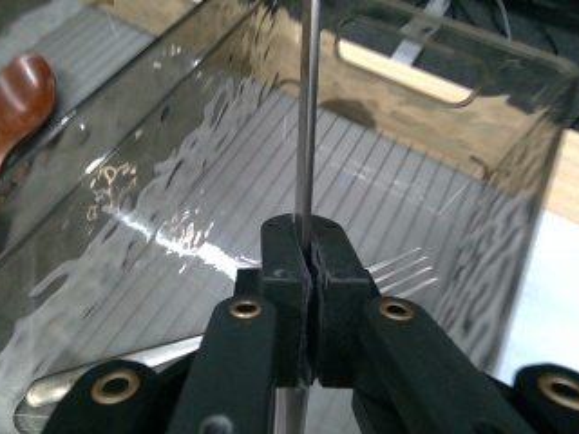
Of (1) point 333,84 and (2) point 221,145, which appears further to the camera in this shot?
(1) point 333,84

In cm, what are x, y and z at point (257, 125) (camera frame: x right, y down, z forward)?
(-2.1, -6.0, 25.6)

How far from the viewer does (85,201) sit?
17.8cm

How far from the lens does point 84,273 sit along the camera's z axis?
0.20 m

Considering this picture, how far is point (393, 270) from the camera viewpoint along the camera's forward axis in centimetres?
21.6

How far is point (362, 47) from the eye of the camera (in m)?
0.24

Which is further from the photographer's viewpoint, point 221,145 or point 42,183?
point 221,145

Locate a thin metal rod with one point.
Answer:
(308, 109)

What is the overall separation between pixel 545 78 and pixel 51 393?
27.3cm

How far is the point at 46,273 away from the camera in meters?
0.18

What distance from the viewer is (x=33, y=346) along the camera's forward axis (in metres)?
0.18

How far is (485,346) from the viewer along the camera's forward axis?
0.13 metres

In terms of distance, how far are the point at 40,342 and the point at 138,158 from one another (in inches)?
4.03

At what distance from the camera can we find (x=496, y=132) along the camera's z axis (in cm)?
23.1

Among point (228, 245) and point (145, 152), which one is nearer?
point (145, 152)

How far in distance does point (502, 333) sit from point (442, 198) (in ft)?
0.41

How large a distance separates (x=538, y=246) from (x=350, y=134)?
0.12m

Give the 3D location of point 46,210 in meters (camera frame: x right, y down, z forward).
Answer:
(-0.106, -0.003, 0.163)
